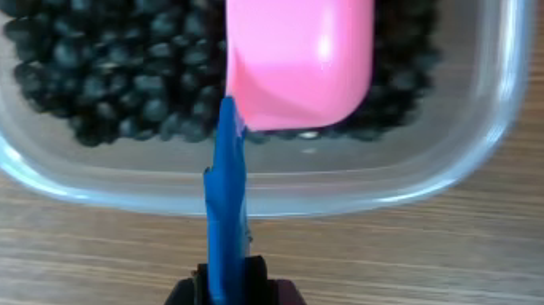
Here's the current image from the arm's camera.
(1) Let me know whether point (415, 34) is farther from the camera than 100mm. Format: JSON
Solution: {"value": true}
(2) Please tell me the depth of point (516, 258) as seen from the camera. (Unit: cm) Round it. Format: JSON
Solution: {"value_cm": 23}
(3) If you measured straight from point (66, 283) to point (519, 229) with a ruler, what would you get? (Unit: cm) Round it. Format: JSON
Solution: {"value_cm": 20}
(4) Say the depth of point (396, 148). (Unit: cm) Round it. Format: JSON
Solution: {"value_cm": 17}
